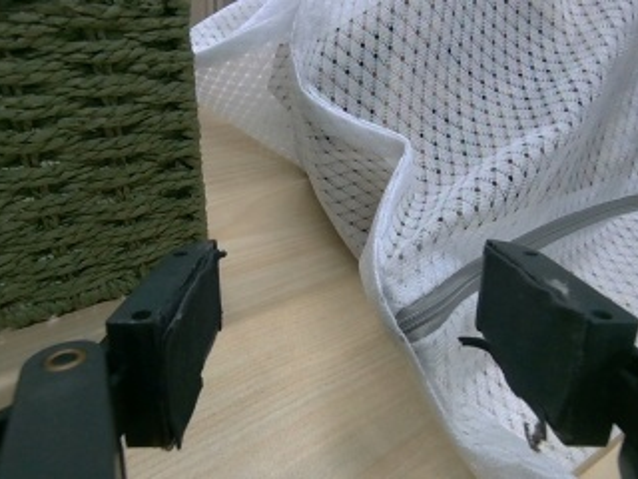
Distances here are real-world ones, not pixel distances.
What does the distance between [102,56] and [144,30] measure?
0.050ft

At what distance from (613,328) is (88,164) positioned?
0.507 ft

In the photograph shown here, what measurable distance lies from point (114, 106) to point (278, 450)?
0.413 feet

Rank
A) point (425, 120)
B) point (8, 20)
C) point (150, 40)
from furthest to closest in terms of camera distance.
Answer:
point (425, 120) > point (150, 40) > point (8, 20)

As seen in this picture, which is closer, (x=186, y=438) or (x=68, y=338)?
(x=186, y=438)

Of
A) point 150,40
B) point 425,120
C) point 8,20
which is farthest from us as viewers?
point 425,120

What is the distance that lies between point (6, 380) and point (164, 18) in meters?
0.133

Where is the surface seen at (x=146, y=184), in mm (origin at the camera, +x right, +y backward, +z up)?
(-66, -166, 21)

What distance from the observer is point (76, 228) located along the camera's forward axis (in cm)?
15.7

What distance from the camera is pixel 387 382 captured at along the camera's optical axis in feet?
0.561

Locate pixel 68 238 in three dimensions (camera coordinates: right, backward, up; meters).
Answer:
(-0.091, -0.157, 0.000)

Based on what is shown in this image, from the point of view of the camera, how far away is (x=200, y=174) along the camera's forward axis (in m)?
0.176

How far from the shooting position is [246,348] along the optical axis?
0.571 feet

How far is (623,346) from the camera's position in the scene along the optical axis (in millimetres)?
66

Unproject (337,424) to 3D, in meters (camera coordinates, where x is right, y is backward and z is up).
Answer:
(0.007, -0.154, -0.066)

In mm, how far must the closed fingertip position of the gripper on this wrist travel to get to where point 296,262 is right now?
109

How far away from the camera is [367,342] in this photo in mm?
185

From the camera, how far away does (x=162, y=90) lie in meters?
0.148

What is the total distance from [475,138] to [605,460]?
0.147 metres

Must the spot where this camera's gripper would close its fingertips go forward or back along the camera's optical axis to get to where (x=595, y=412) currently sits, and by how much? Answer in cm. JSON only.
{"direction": "back", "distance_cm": 4.5}

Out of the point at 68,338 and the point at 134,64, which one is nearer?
the point at 134,64

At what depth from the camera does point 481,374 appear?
168 mm

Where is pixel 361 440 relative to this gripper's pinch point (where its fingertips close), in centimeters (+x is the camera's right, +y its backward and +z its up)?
(0.6, -3.7, -6.2)

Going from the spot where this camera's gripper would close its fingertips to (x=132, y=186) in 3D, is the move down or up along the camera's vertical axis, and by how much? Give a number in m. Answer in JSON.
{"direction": "up", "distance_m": 0.028}

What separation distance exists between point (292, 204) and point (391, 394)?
0.132 metres

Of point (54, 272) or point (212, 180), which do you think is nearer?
point (54, 272)

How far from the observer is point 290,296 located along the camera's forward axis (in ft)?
0.656
